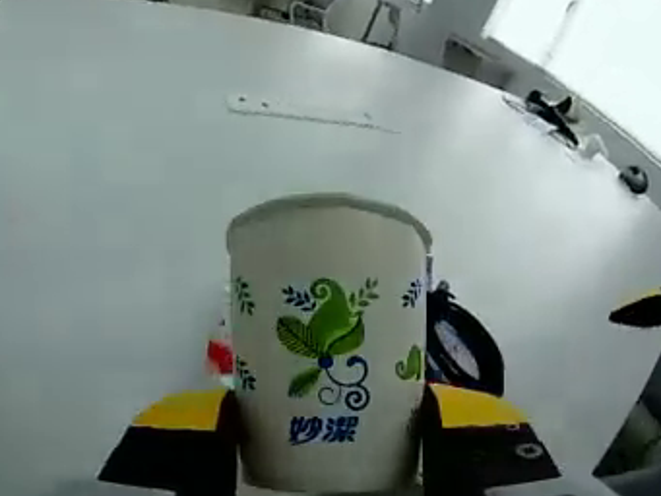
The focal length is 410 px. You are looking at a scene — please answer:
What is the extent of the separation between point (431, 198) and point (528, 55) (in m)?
2.635

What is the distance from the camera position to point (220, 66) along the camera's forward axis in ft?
2.014

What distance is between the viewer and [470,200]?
22.60 inches

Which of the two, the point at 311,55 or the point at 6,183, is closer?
the point at 6,183

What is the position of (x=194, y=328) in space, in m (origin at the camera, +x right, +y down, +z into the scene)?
(-0.090, 0.055, 0.260)

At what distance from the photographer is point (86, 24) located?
0.574 metres

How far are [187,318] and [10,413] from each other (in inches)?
5.42

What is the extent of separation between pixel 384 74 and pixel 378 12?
8.752 feet

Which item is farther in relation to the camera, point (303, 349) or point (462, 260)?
point (462, 260)

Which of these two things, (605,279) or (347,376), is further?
(605,279)

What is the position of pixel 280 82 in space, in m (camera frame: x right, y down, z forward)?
(-0.086, -0.280, 0.651)

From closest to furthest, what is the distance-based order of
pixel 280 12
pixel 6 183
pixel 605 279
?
pixel 6 183 < pixel 605 279 < pixel 280 12

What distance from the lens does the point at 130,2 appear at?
0.756 m

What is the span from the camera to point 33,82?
15.22 inches

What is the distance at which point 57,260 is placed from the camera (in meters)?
0.246

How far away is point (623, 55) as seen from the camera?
1.862 m

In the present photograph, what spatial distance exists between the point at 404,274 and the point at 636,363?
52.7cm

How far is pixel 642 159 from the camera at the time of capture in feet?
6.111

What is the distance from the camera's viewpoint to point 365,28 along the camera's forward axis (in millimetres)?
3467

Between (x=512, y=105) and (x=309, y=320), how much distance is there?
1.665 metres

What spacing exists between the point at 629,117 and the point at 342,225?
2698 millimetres

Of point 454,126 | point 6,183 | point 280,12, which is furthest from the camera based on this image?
point 280,12

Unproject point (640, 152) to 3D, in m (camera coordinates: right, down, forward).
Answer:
(1.849, -0.523, 1.869)
